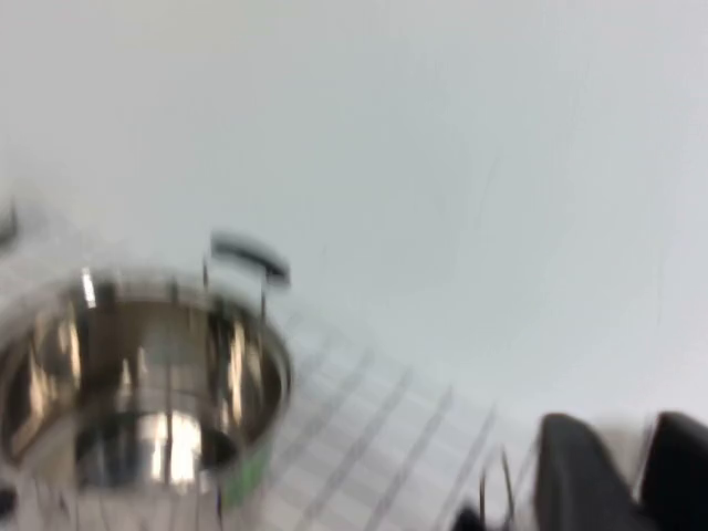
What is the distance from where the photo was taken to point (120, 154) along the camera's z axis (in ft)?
2.55

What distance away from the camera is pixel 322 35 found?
1.934ft

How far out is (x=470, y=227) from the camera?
2.039ft

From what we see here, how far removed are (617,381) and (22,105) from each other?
2.393ft

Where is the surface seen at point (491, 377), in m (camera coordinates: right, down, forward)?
(0.145, 0.102, 0.699)

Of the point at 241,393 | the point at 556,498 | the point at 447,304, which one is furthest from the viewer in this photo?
the point at 447,304

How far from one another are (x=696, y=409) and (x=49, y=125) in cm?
76.0

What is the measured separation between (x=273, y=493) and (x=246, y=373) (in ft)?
0.34

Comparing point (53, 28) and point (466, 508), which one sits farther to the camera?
point (53, 28)

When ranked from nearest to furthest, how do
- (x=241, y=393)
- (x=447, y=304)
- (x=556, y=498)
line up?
(x=556, y=498)
(x=241, y=393)
(x=447, y=304)

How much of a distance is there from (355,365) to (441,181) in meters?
0.21

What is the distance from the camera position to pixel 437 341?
71.2 cm

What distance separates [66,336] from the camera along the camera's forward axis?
1.727 ft

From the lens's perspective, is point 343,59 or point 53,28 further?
point 53,28

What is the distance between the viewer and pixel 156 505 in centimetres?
43.1

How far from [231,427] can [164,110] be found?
350 mm

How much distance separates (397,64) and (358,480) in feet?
1.18

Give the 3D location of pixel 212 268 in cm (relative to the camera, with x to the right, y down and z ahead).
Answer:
(-16.0, -1.3, 77.1)

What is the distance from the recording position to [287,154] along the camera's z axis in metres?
0.68

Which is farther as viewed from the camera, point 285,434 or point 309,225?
point 309,225

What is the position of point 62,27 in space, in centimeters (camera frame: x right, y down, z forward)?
(-30.7, -26.8, 71.8)

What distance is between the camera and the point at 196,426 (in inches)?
22.78

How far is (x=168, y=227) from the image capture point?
2.636 feet
